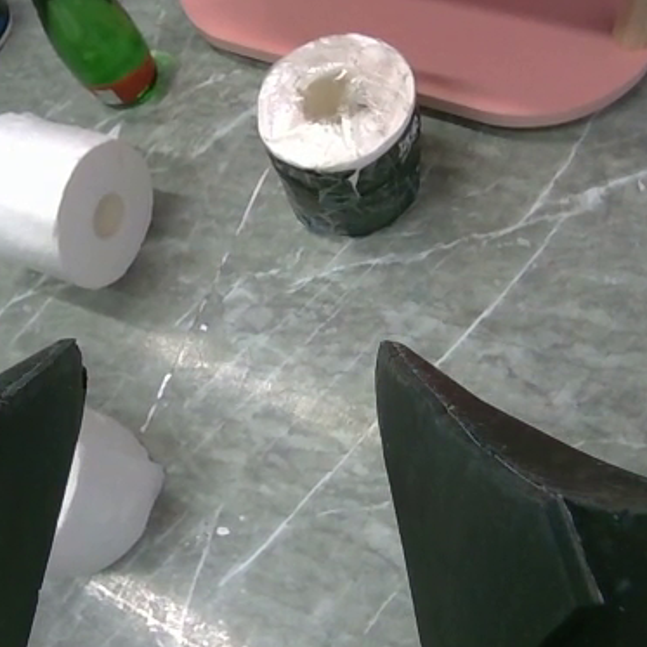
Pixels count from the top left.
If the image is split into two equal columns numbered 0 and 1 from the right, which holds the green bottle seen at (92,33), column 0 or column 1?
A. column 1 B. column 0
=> A
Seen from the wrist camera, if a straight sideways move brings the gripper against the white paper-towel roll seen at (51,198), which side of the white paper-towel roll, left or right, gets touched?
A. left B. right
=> B
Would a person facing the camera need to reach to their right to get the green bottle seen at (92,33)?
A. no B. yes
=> B
